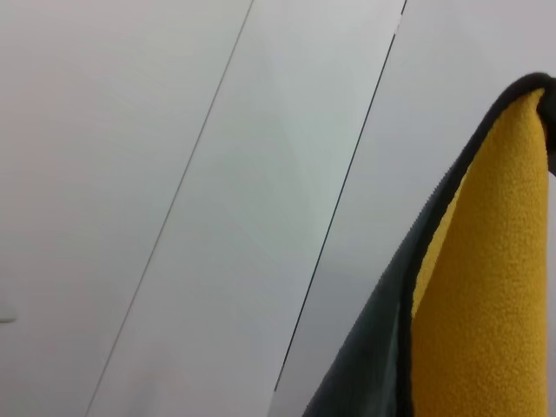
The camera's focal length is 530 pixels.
In terms of depth, which comes first from the camera: the surface at x=421, y=142 or the surface at x=234, y=326?
=> The surface at x=234, y=326 sits closer.
If I'm looking through this camera, how far away is the surface at x=234, y=215? [centimeters]
=> 73.7 cm or so.
Where along the depth axis is the surface at x=142, y=208, counting from the camera? [centimeters]
=> Close to 58.5 cm.
Give me the depth of the surface at x=375, y=162. [centimeters]
=> About 97.2 cm from the camera.
How far is the surface at x=263, y=165 from where the picture was taken? [centimeters]
=> It's about 78.1 cm away.
Would you say the surface at x=167, y=352 sits under 100 cm away from the camera? Answer yes or no.
=> yes
Calculate the distance from the surface at x=421, y=142 to the surface at x=167, y=352. [centimeters]
=> roughly 59.3 cm
If you stretched a string from the surface at x=142, y=208 straight to the surface at x=234, y=215, how long would it be? [centimeters]
=> Roughly 17.8 cm in a straight line.
